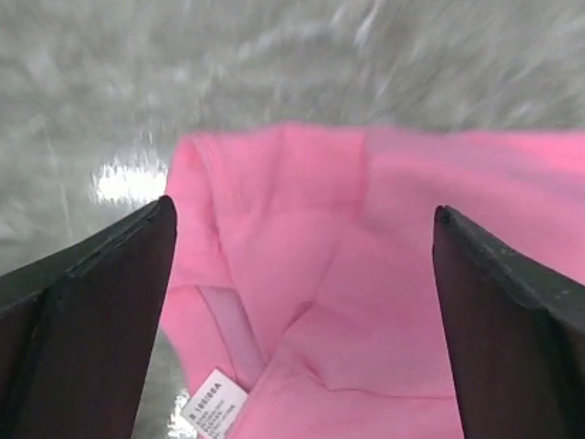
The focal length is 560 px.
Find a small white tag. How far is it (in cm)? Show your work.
Location: (211, 411)
Endpoints: (198, 431), (235, 385)
Apparent size = √((235 − 198)² + (431 − 385)²) = 59 px
Real size ≈ 3.0 cm
Depth = focal length × real size ÷ apparent size = 560 × 3.0 ÷ 59 = 28.5 cm
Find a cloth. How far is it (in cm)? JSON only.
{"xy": [303, 295], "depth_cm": 28.2}
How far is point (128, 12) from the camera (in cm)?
29.1
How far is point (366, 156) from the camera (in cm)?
28.9
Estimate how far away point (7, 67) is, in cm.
28.2
